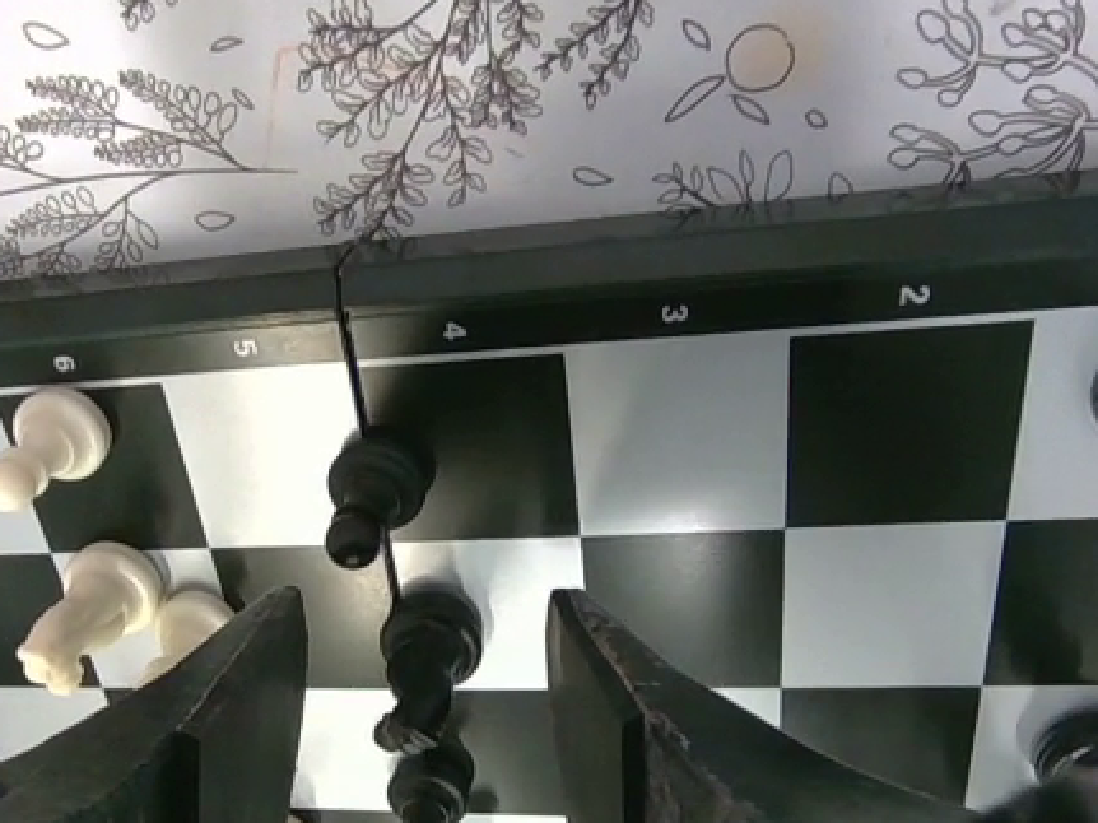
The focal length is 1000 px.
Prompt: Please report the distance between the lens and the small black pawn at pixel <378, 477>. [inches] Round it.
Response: ~6 in

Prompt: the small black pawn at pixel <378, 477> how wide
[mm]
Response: ~14 mm

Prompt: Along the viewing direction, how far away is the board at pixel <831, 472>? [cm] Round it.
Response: ~15 cm

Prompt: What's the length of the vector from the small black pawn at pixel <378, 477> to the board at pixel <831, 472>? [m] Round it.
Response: ~0.07 m

